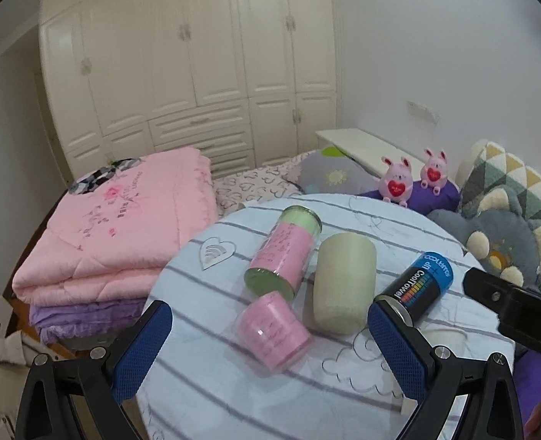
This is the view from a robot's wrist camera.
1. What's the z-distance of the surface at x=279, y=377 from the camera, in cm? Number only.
21.1
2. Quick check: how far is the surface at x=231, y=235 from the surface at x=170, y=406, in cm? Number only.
28.2
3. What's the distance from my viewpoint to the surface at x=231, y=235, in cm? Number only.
39.9
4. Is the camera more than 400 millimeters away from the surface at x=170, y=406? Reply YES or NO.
NO
